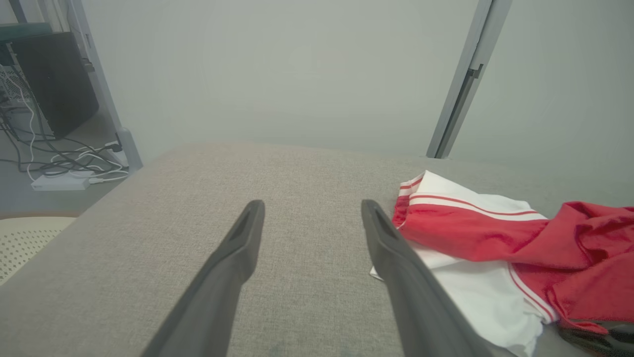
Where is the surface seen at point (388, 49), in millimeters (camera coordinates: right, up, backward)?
(174, 346, -587)

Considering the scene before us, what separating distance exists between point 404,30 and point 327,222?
1.792 ft

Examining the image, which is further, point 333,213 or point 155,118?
point 155,118

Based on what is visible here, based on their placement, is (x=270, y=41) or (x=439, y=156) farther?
(x=439, y=156)

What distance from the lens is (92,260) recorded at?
8.51 inches

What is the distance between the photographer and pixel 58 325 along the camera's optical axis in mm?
167

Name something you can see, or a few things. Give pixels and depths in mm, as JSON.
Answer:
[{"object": "power strip", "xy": [60, 182], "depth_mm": 886}, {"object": "computer tower", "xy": [55, 79], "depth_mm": 1100}]

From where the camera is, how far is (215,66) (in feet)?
2.077

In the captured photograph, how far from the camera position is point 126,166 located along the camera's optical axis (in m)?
1.013

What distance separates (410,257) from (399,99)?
66.3cm

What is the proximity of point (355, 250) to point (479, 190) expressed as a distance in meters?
0.228

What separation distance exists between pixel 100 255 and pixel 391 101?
26.25 inches

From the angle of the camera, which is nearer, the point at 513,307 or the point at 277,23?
the point at 513,307

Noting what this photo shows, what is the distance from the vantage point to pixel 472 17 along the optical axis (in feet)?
1.762

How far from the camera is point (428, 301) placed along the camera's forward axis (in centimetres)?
6.3

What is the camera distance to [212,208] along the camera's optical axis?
27.5 cm

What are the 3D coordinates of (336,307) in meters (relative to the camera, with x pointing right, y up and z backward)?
(0.015, -0.091, -0.189)

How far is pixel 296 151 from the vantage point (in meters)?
0.422
